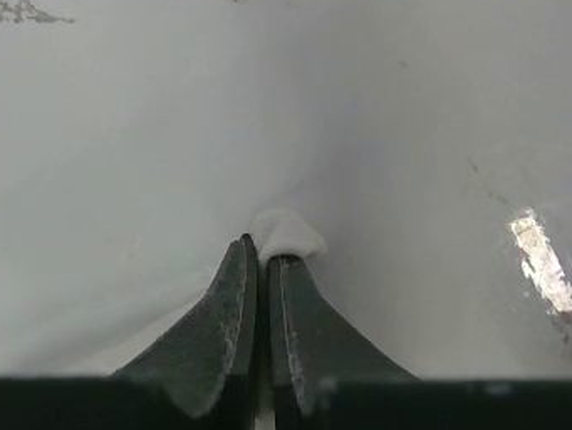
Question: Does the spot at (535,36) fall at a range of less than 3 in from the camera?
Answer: No

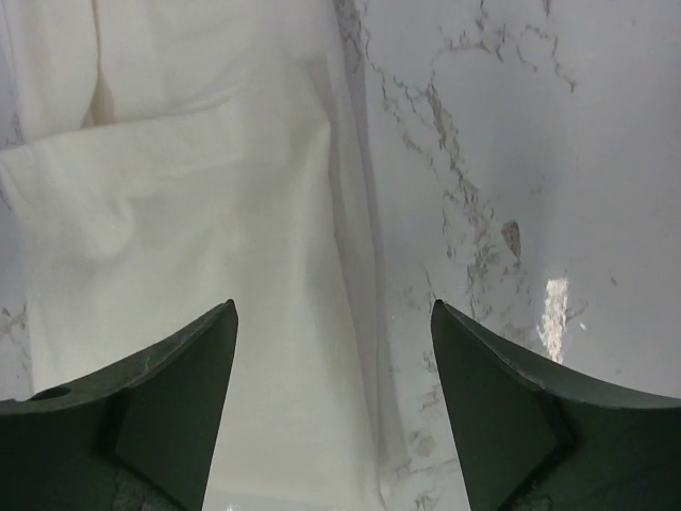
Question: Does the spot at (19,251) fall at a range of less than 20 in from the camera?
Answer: Yes

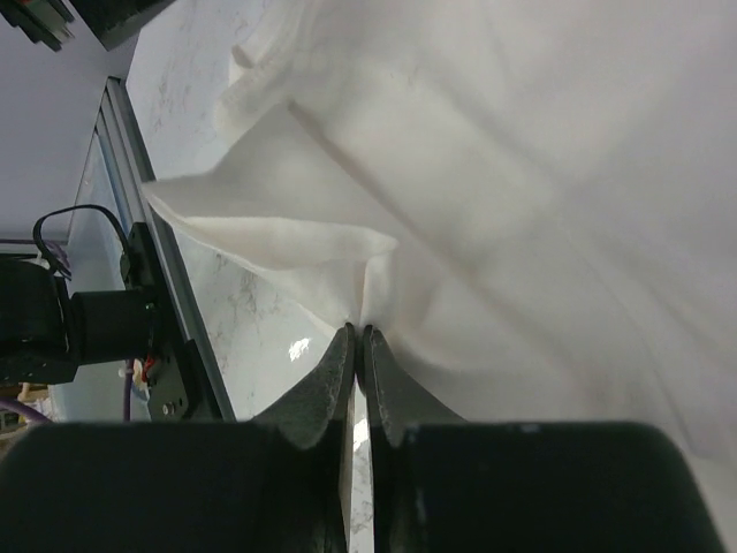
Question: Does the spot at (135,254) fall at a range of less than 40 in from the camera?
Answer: Yes

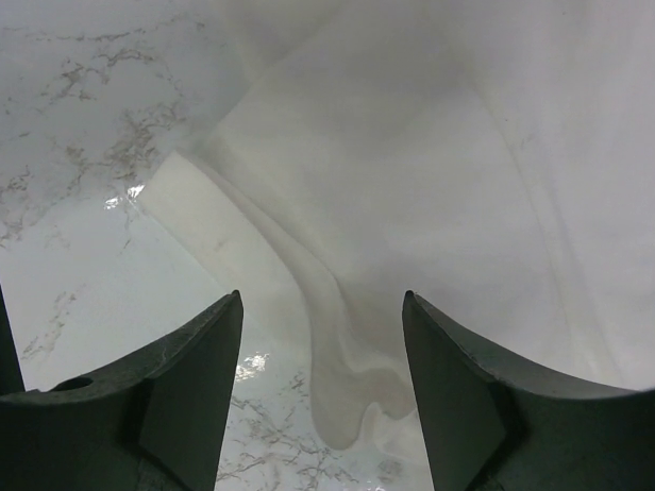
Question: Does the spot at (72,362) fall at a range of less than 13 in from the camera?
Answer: Yes

